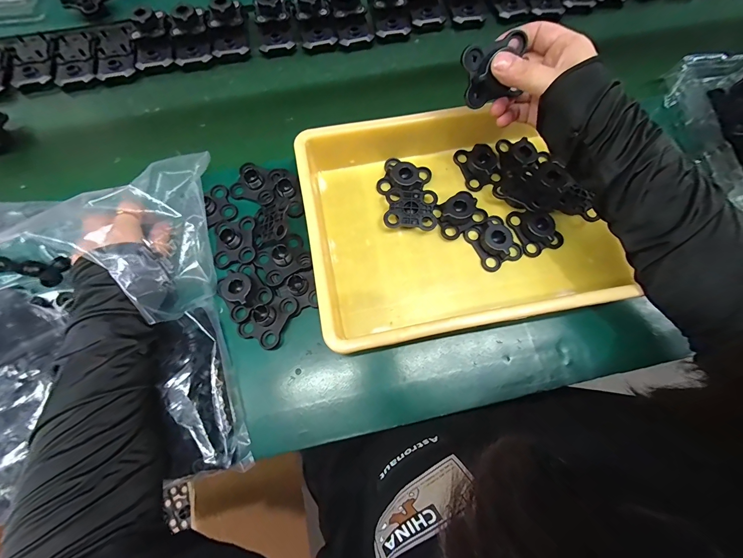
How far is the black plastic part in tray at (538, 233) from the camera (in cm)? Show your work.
Endpoints: (513, 211), (537, 255)
Physical size: about 6.0 cm
Apparent size = sqrt((537 - 513)^2 + (255 - 211)^2) = 50 px
Focal length: about 320 px
Depth = focal length * physical size / apparent size = 320 * 6.0 / 50 = 38.4 cm
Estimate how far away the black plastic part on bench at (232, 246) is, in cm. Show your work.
Endpoints: (245, 216), (245, 263)
Physical size: about 5.5 cm
Apparent size = 263 - 216 = 47 px
Depth = focal length * physical size / apparent size = 320 * 5.5 / 47 = 37.4 cm
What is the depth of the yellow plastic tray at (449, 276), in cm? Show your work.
Endpoints: (318, 313), (624, 253)
Physical size: about 35.4 cm
Apparent size = sqrt((624 - 318)^2 + (313 - 253)^2) = 312 px
Depth = focal length * physical size / apparent size = 320 * 35.4 / 312 = 36.3 cm
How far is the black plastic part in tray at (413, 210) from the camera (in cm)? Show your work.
Endpoints: (383, 219), (437, 219)
Physical size: about 6.4 cm
Apparent size = 437 - 383 = 54 px
Depth = focal length * physical size / apparent size = 320 * 6.4 / 54 = 37.9 cm
